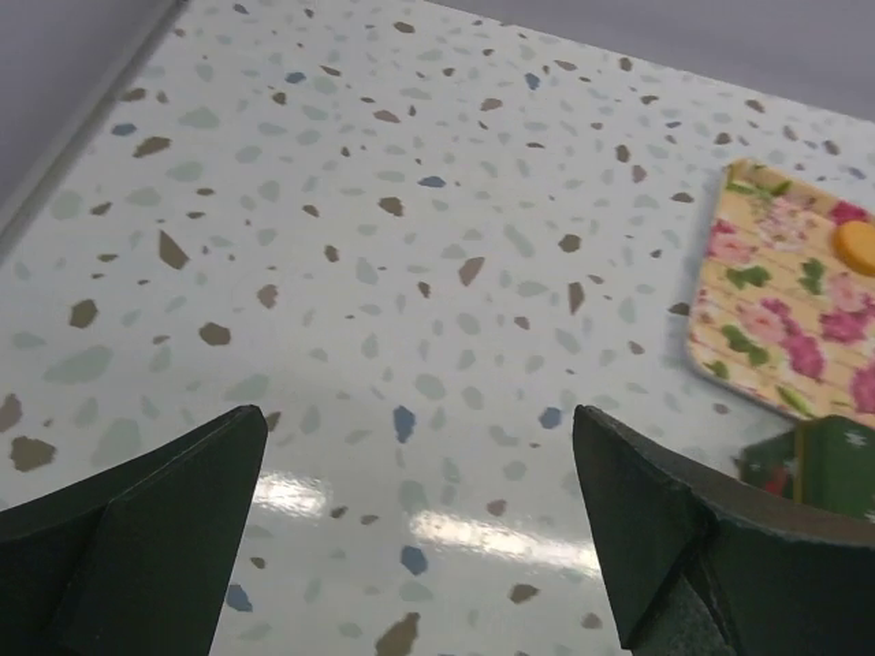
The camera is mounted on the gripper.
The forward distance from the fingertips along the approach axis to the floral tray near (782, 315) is 0.180 m.
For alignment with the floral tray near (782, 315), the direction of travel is right.
